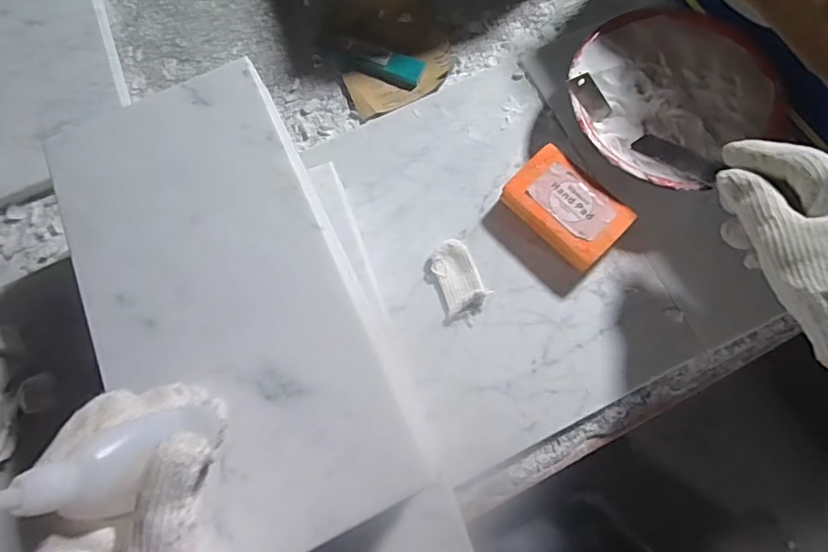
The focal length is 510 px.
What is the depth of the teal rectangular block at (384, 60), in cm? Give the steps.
Edge pixels: (330, 42), (424, 70)
True span: about 9.7 cm
Span in the image = sqrt((424 - 330)^2 + (70 - 42)^2) = 98 px
Depth = focal length * true span / span in the image = 510 * 9.7 / 98 = 50.5 cm
